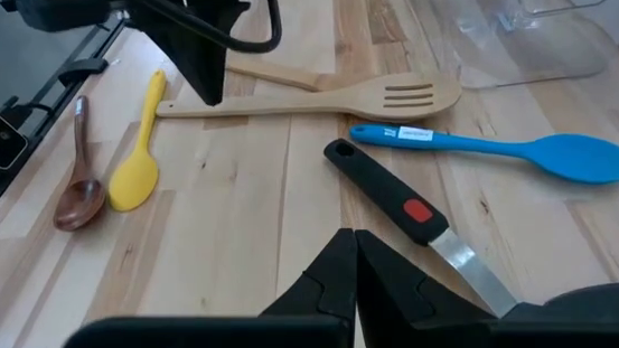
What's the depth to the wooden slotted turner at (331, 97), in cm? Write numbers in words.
thirty-four centimetres
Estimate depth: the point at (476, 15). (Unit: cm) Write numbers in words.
forty-two centimetres
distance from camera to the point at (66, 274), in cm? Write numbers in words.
twenty-eight centimetres
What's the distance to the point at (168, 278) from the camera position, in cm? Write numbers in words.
twenty-six centimetres
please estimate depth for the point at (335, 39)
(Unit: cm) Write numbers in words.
forty-four centimetres
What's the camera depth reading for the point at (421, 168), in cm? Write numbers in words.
twenty-nine centimetres
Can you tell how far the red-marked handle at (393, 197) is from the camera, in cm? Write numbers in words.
twenty-five centimetres
